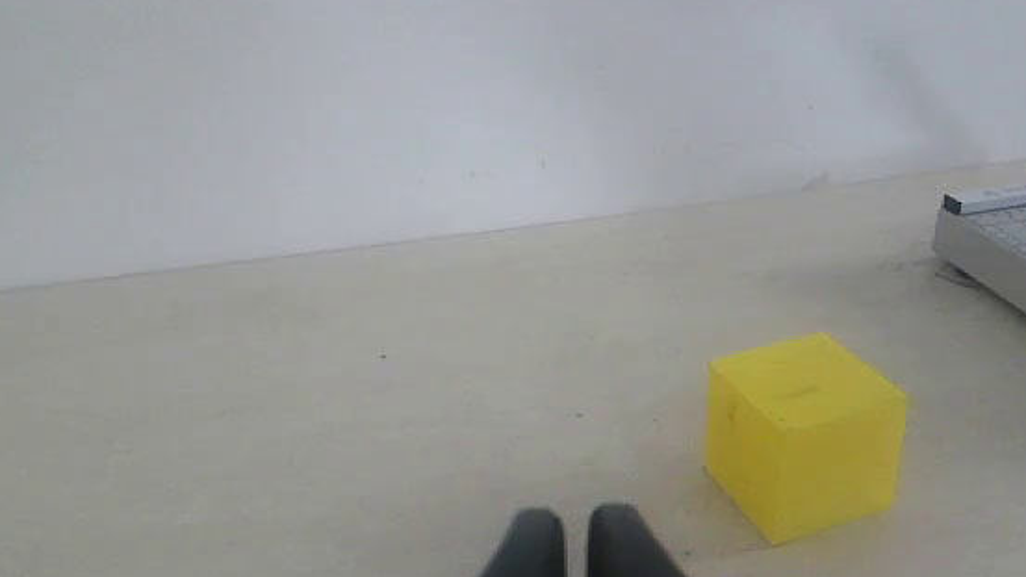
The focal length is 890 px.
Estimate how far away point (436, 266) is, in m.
0.61
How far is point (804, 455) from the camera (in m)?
0.37
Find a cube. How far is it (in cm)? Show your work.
Location: (806, 435)
Edge pixels: (706, 462), (907, 409)
Size in the image = sqrt((907 - 706)^2 + (462 - 409)^2) = 208 px
Real size ≈ 9.2 cm
Distance from the camera = focal length * real size / size in the image = 890 * 9.2 / 208 = 39.4 cm
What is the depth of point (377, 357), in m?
0.52
